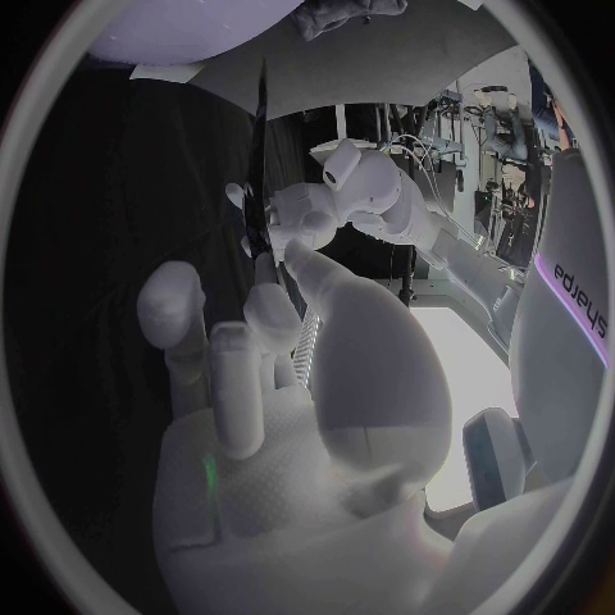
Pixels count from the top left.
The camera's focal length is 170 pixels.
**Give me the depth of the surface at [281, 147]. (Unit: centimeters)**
158.8cm

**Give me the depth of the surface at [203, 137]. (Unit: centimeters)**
58.2cm

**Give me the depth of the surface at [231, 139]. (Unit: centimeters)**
78.6cm

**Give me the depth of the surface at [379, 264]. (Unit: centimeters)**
285.8cm

